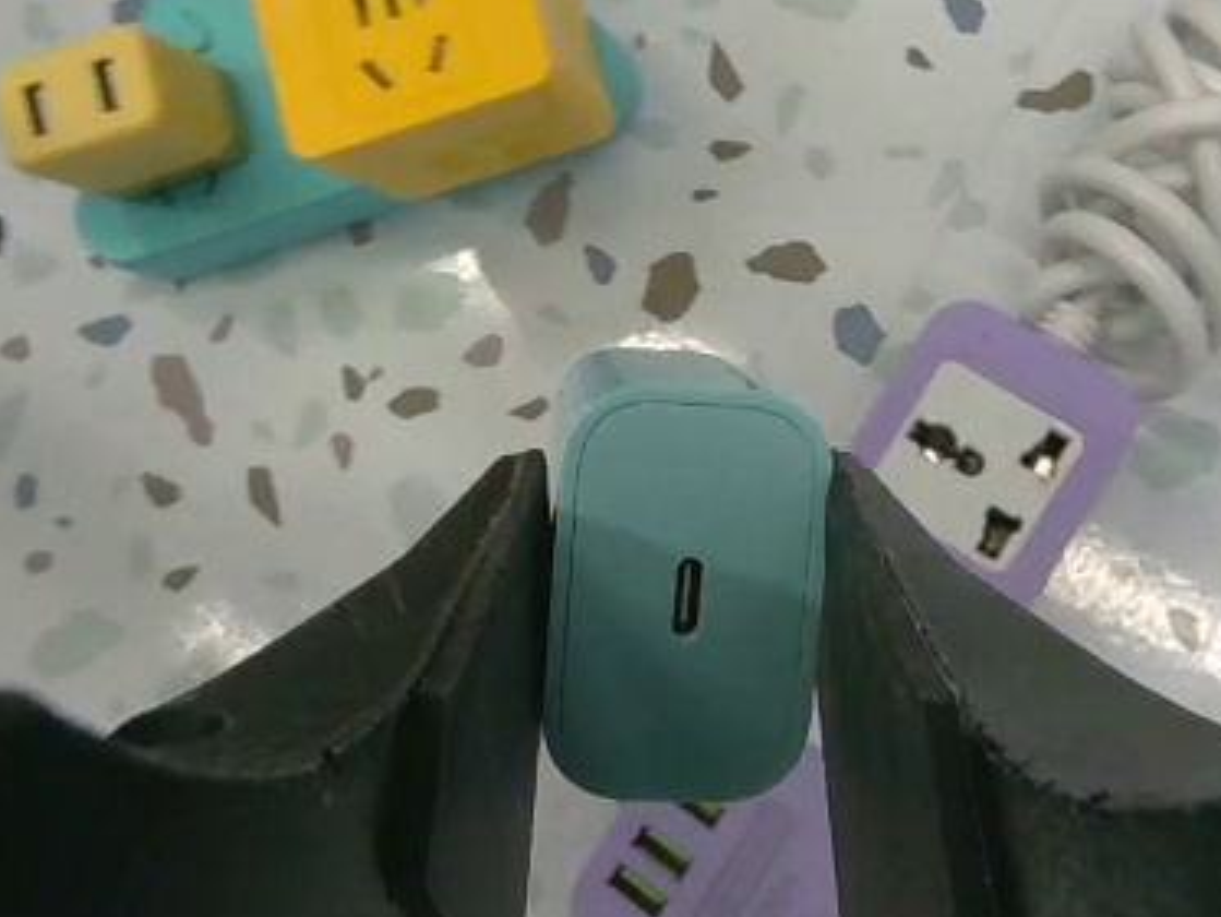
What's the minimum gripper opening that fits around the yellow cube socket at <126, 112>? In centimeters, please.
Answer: Best guess: 5.0 cm.
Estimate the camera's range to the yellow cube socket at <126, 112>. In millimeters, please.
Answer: About 287 mm from the camera.
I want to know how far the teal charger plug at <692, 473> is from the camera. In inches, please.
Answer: Roughly 5.0 in from the viewpoint.
